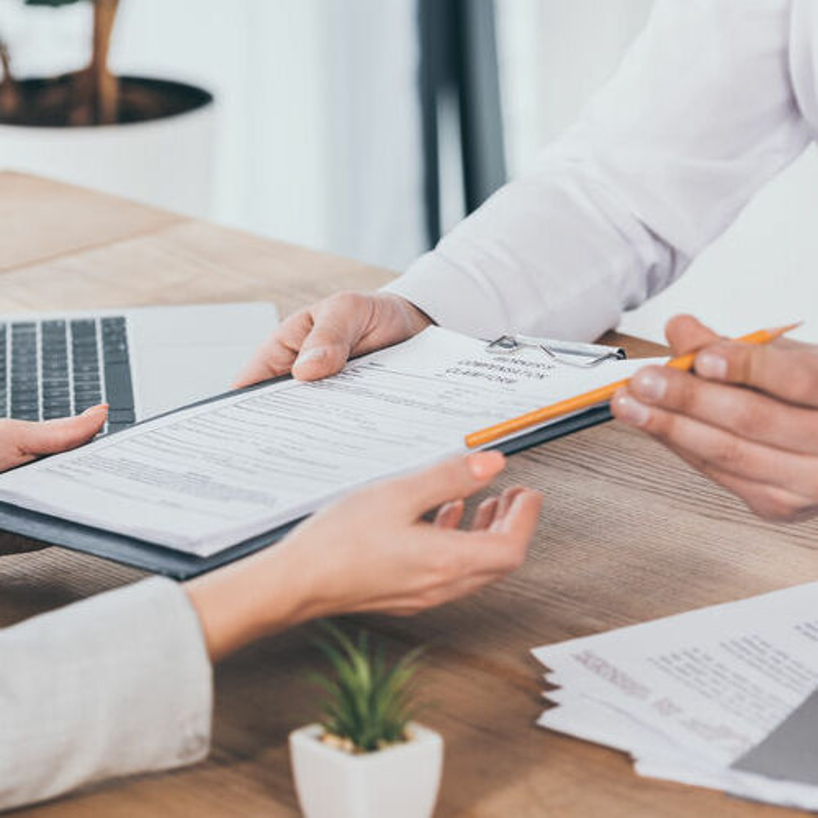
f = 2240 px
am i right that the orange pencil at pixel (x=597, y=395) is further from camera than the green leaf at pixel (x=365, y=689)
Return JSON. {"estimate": true}
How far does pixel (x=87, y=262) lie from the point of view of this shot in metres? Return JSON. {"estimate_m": 1.666}
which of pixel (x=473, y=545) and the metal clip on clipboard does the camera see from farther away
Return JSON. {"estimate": "metal clip on clipboard"}
